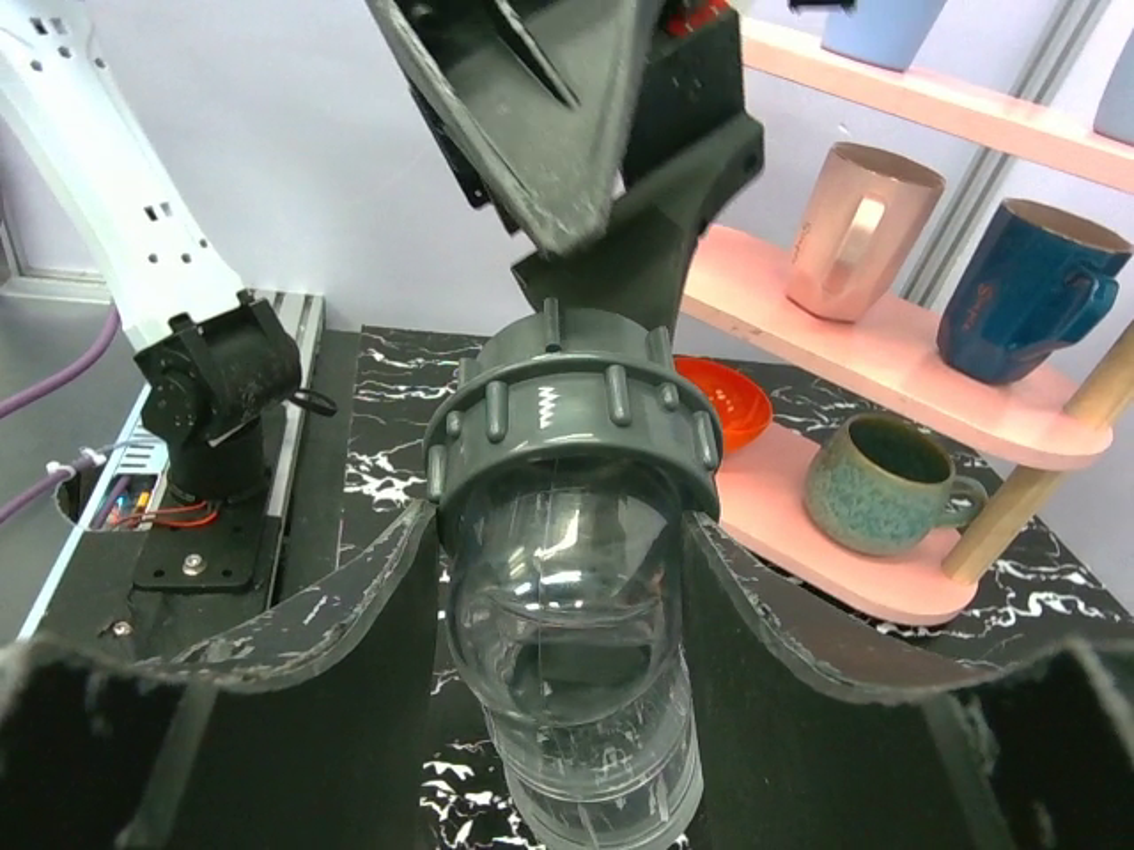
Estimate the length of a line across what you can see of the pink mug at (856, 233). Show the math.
True size ≈ 7.5 cm
Opposite edges: (807, 209), (905, 258)
Apparent size = √((905 - 807)² + (258 - 209)²) = 110 px
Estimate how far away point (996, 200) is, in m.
0.784
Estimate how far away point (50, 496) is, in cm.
47.5
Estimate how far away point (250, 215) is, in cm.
69.5
